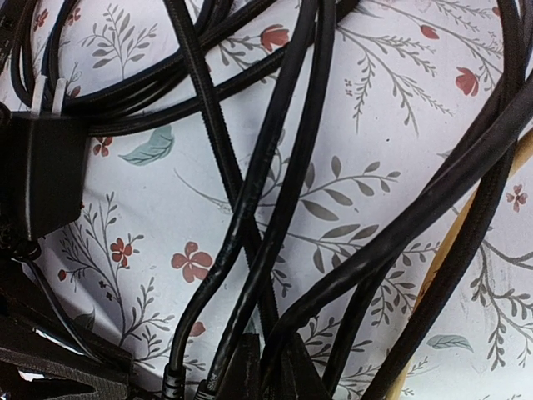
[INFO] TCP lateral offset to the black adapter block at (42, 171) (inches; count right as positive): -3.6
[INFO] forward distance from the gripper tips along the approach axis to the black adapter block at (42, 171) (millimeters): 23
